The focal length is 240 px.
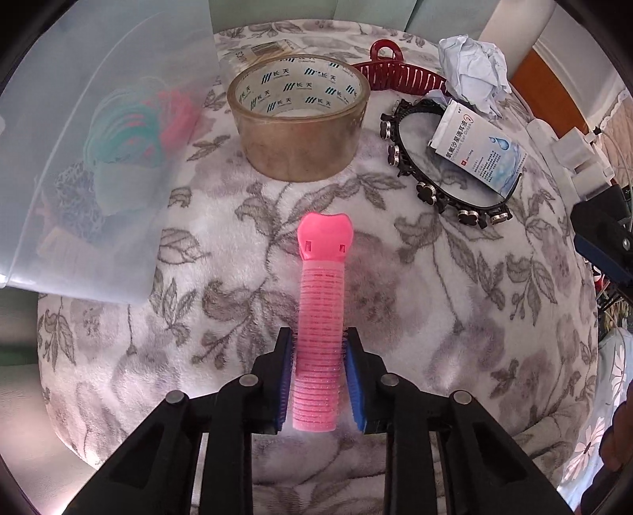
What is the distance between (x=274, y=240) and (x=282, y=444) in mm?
121

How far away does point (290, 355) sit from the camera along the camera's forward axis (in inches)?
4.00

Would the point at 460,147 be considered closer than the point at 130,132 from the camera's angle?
No

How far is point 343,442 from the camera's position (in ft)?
0.371

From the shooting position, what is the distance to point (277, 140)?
0.115 m

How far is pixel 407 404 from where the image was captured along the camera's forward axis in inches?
2.49

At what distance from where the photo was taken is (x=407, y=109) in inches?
6.47

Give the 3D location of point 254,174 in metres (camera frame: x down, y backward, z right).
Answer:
(-0.065, -0.151, -0.041)

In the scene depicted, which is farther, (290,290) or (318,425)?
(290,290)

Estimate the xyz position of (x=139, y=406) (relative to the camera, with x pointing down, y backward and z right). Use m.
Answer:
(0.091, -0.111, -0.118)

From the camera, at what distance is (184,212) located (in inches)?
5.67

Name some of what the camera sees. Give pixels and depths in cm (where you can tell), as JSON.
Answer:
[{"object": "clear plastic container", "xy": [99, 131]}, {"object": "small white box", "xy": [479, 151], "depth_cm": 13.1}, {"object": "pink hair roller", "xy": [321, 309], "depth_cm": 10.2}, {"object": "floral blanket", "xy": [222, 301], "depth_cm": 13.1}, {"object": "black headband", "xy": [431, 186], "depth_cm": 14.0}]

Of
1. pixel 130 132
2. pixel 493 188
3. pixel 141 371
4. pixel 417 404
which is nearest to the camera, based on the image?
pixel 417 404

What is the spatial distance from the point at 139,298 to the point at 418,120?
25.9 cm

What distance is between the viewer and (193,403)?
66mm

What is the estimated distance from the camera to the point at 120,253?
0.403ft

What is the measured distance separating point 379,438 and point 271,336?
0.089 m

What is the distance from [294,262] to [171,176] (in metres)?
0.117
